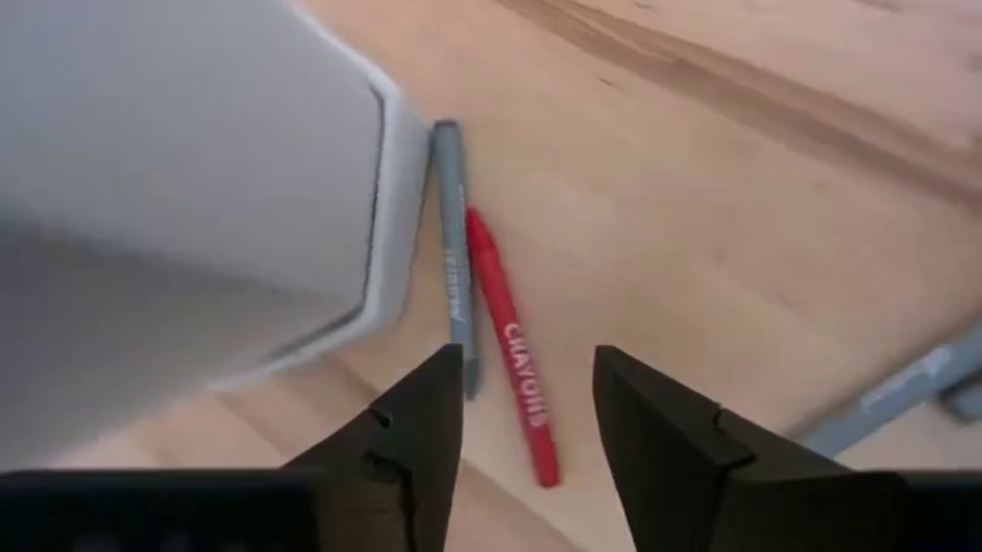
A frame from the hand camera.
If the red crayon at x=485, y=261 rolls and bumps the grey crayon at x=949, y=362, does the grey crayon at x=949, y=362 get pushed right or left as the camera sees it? right
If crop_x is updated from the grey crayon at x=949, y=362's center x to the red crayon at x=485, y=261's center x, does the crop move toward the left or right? left
